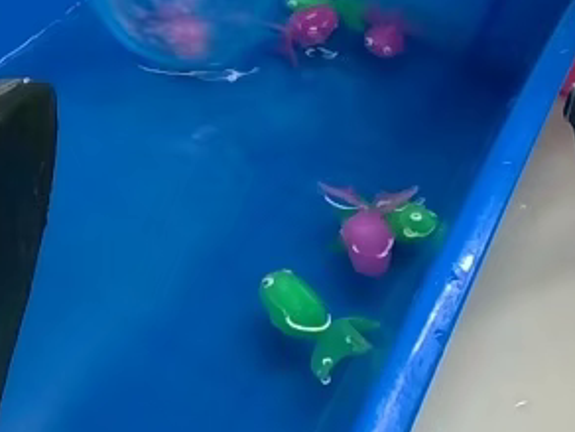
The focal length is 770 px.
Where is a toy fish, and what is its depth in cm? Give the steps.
Position in the image: (296, 308)
Edges: (282, 270), (351, 356)
Size in pixels = √((351 − 282)² + (356 − 270)²) = 110 px
Actual size ≈ 3.3 cm
Depth = focal length × actual size ÷ size in pixels = 770 × 3.3 ÷ 110 = 23.1 cm
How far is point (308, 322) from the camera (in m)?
0.23
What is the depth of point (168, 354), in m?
0.23
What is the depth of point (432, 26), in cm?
34.1
